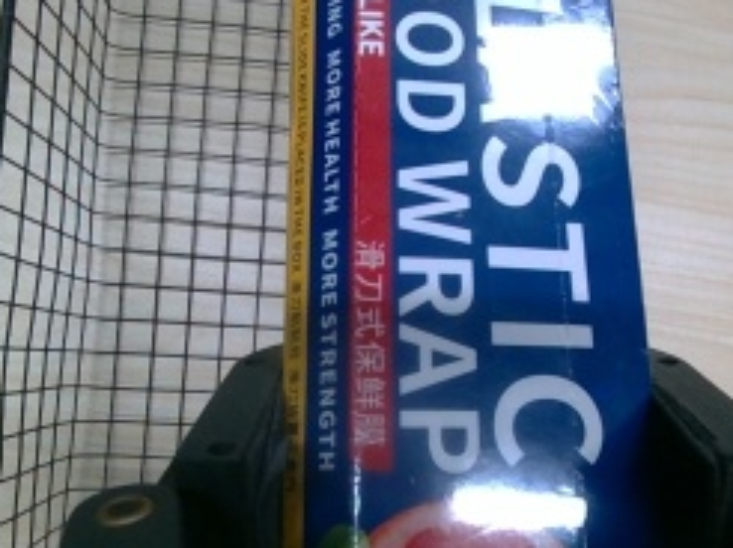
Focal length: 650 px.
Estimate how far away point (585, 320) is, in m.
0.088
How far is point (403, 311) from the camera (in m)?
0.085
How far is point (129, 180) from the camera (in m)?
0.246
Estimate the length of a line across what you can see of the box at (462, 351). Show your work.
Real span ~ 4.9 cm
Endpoints: (287, 351), (645, 351)
Apparent span = 645 - 287 = 358 px
